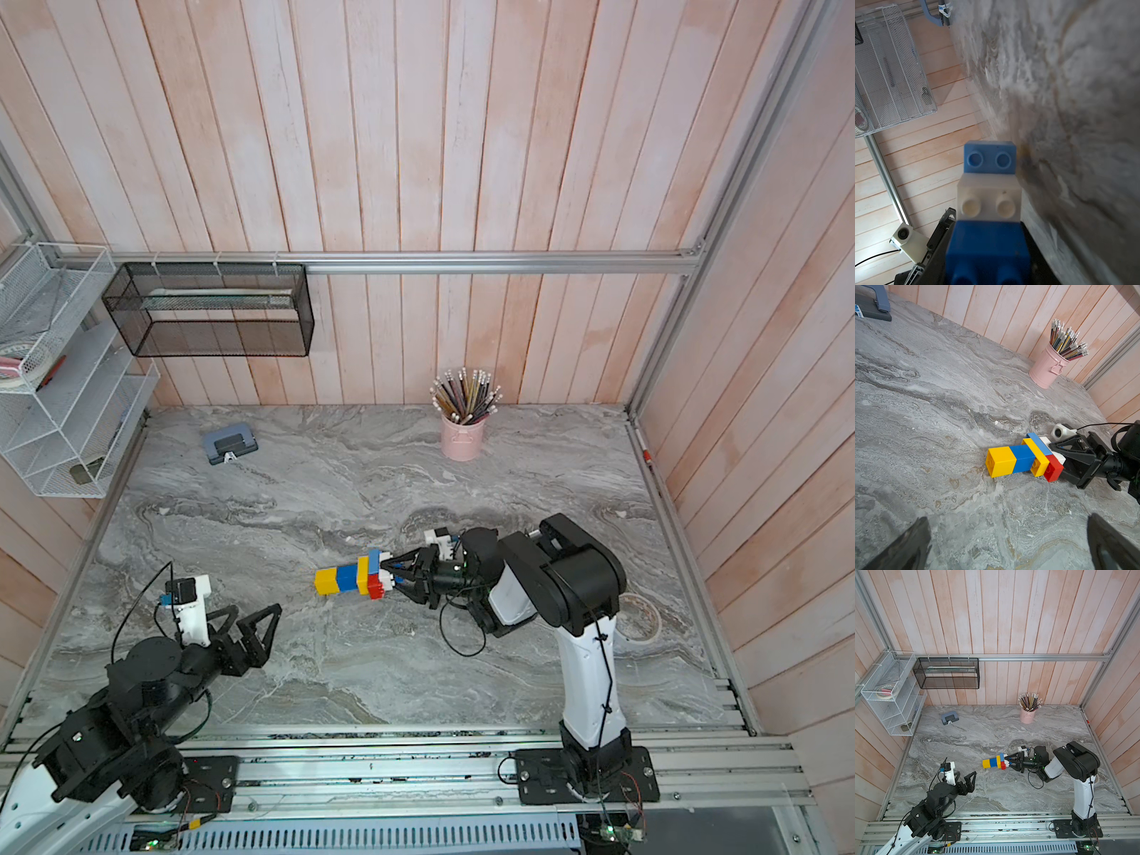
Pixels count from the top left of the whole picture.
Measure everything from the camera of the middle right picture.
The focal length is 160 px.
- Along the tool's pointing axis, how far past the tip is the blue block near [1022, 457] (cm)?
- 14.4 cm in the pointing direction.
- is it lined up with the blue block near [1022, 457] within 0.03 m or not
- no
